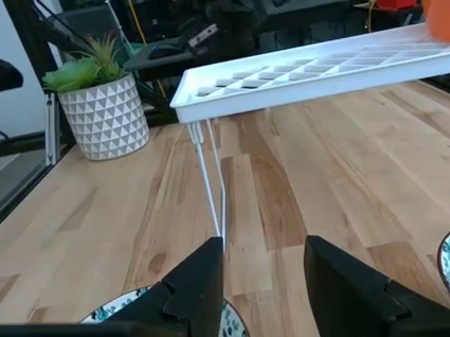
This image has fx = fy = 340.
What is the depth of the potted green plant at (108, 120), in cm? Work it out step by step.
Physical span ≈ 17.6 cm
Edges: (78, 60), (125, 154)
Span in the image = √((125 - 78)² + (154 - 60)²) = 105 px
Depth = focal length · physical span / span in the image = 340 · 17.6 / 105 = 57.0 cm
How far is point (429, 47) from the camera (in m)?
0.297
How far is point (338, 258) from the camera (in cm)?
8.6
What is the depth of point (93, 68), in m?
0.582
